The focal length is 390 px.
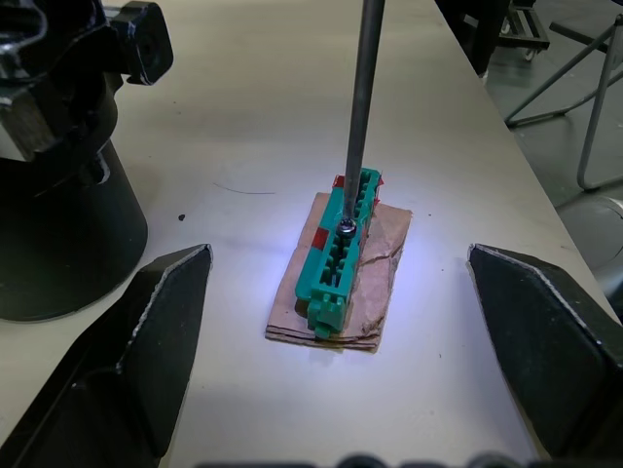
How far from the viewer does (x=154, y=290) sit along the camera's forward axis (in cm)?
7.1

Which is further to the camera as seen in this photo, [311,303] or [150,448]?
[311,303]

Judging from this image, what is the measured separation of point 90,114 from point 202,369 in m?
0.059

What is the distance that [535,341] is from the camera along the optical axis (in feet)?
0.237

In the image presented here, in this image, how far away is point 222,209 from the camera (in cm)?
12.3

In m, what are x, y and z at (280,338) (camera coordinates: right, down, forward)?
(-0.007, 0.026, 0.094)

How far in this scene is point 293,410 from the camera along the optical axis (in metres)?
0.084

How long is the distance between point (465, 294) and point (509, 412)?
3.1 centimetres

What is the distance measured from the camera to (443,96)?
0.572ft

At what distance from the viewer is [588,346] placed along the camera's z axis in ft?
0.198

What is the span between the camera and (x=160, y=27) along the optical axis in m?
0.071

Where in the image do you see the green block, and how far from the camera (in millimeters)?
[340,256], 96 millimeters

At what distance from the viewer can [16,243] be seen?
0.075 m

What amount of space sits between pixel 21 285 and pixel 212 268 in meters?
0.043

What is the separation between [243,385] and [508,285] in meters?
0.063

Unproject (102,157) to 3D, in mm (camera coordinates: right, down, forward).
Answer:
(-45, -16, 82)

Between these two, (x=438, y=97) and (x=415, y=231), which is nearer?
(x=415, y=231)

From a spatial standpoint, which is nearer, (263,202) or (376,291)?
(376,291)
